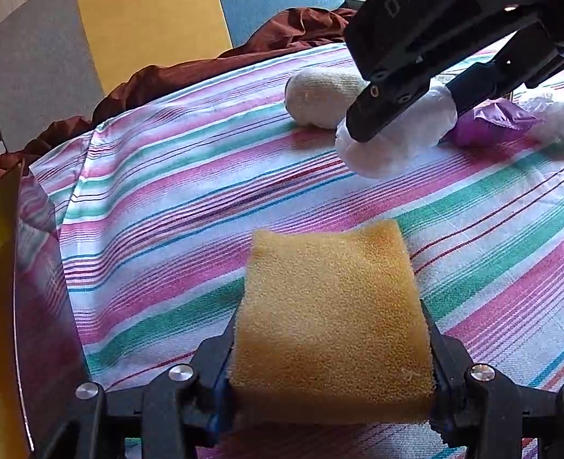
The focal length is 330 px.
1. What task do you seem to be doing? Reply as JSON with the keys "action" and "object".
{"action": "grasping", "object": "tan spongy block"}
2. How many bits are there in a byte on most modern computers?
Eight bits
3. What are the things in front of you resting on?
They are on a surface covered with a striped cloth.
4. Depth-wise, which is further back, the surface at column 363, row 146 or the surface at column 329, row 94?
surface at column 329, row 94
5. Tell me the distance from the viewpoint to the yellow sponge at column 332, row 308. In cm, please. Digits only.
9.4
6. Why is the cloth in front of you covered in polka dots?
It isn't; it has stripes.
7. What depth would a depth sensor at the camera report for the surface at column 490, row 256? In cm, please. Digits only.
12.9
